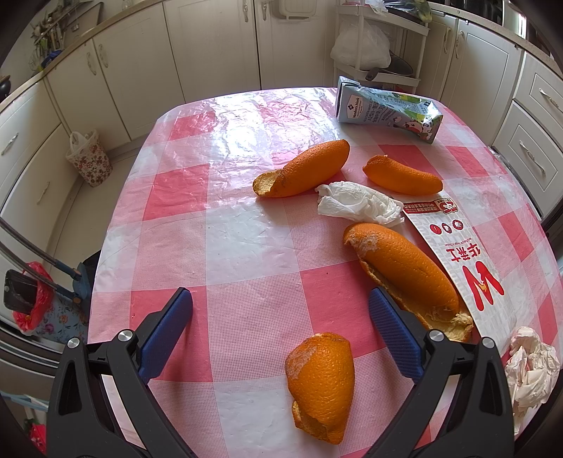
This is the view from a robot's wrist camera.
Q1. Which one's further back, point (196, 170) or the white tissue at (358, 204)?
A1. Point (196, 170) is further.

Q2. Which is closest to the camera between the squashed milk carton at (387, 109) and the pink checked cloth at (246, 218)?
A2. The pink checked cloth is the nearer one.

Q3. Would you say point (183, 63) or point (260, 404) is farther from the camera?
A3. It's point (183, 63).

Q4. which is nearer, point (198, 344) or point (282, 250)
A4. The nearer one is point (198, 344).

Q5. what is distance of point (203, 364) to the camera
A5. I'd estimate 93 mm.

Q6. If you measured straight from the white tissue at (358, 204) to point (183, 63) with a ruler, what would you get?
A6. They're about 1018 mm apart.

